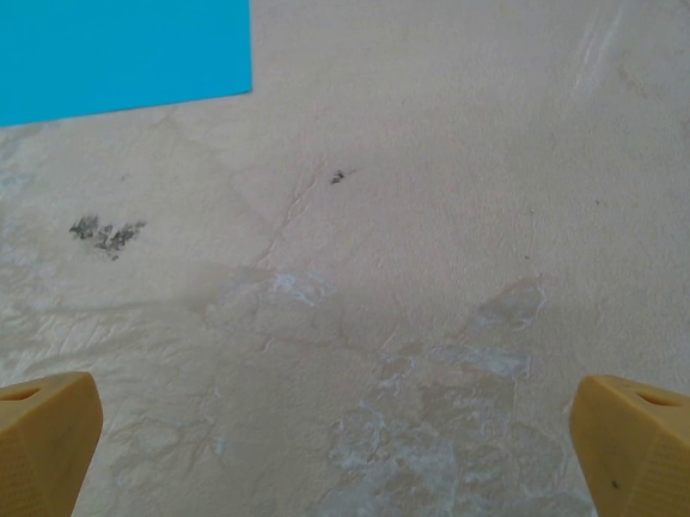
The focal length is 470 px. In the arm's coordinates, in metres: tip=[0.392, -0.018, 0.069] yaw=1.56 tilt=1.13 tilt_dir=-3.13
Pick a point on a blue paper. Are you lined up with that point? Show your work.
Blue paper: at (135, 26)
Where the gripper would land if lowered straight down: (344, 460)
Error right in the picture ≈ -0.127 m
Error up in the picture ≈ 0.241 m
Picture right, in the arm's axes = (cos(yaw), sin(yaw)) = (cos(1.56), sin(1.56)) = (0.011, 1.000)
Picture up, in the arm's axes = (-sin(yaw), cos(yaw)) = (-1.000, 0.011)
Move = error right × picture right + error up × picture up = -0.127 × (0.011, 1.000) + 0.241 × (-1.000, 0.011) = (-0.242, -0.124) m
New position = tip + move = (0.392, -0.018) + (-0.242, -0.124) = (0.150, -0.142) m
Length of the move = √((-0.242)² + (-0.124)²) = 0.272 m
Lined up (within 0.02 m)? 0.272 ≥ 0.02, so no
